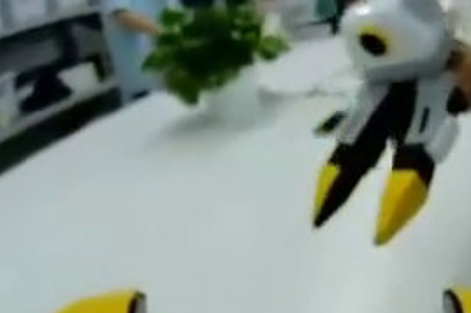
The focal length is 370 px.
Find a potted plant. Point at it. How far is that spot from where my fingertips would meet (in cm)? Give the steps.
Where the fingertips would meet: pixel (297, 297), depth ≈ 11.6 cm
Potted plant: pixel (206, 48), depth ≈ 83.6 cm
Forward = object depth - fingertip depth = 83.6 - 11.6 = 72.0 cm
Right of the fingertips ≈ -18.9 cm
Down from the fingertips ≈ -22.9 cm
Total distance = √(forward² + right² + down²) = √(72.0² + (-18.9)² + (-22.9)²) = 77.9 cm
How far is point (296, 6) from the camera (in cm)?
507.2
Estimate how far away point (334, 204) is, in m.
0.273
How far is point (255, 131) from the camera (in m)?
0.842
